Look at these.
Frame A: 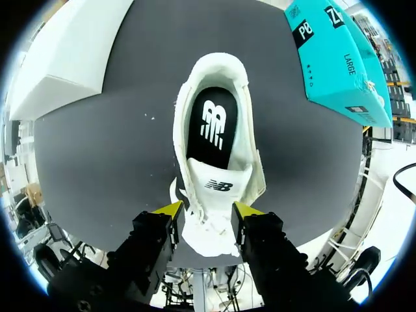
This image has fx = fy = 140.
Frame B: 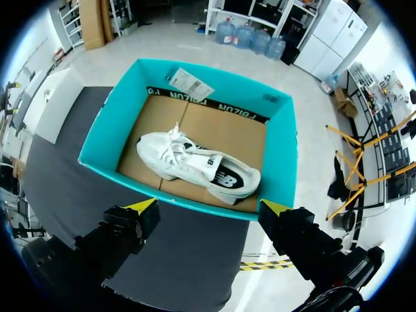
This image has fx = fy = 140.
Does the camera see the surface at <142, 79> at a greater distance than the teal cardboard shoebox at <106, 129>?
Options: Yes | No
Yes
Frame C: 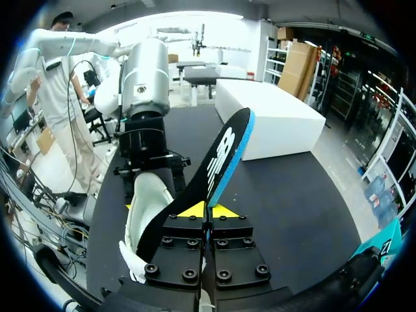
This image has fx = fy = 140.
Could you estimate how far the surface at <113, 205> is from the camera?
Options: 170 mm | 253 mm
253 mm
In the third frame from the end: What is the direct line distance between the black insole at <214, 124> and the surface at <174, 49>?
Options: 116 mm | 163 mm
163 mm
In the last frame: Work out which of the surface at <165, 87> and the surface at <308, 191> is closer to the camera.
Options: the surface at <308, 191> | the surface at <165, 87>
the surface at <165, 87>
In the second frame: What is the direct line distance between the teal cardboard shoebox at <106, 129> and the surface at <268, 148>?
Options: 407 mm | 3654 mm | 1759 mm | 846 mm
407 mm
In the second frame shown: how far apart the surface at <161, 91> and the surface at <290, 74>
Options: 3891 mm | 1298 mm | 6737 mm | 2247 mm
2247 mm
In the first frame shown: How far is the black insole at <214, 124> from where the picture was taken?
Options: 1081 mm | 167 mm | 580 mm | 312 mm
167 mm
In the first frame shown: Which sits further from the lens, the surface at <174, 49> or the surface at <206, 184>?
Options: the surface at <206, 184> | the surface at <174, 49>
the surface at <174, 49>
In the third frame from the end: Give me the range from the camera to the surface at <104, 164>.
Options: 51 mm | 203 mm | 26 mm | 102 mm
203 mm
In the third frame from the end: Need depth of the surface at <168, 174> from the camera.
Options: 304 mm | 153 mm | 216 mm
216 mm
